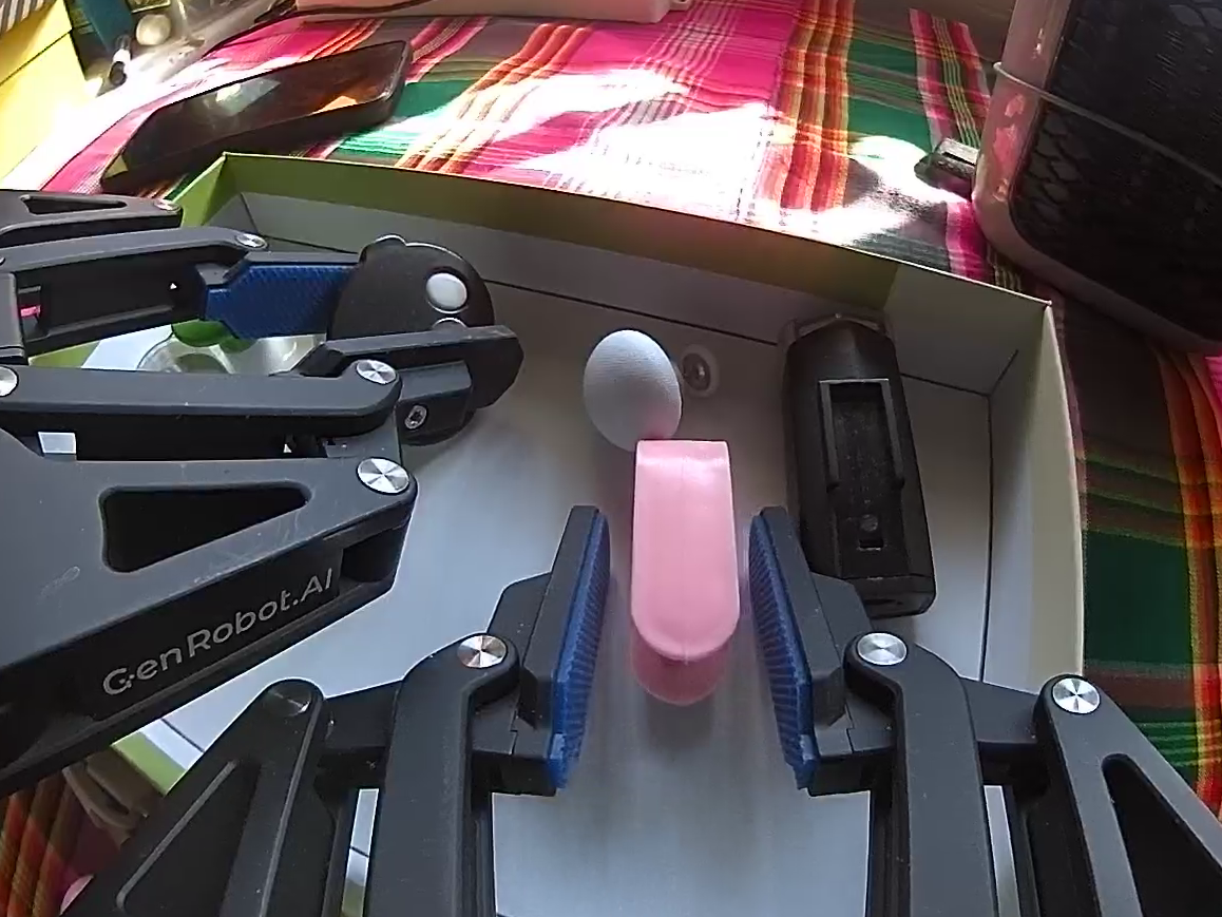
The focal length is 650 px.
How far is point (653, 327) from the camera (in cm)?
16.4
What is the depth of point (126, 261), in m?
0.09
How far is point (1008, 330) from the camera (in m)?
0.14
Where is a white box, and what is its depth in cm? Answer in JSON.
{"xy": [1022, 501], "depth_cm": 11.9}
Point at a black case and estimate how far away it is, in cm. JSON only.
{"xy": [853, 459], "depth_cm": 11.8}
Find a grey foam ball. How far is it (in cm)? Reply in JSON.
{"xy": [633, 383], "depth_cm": 12.9}
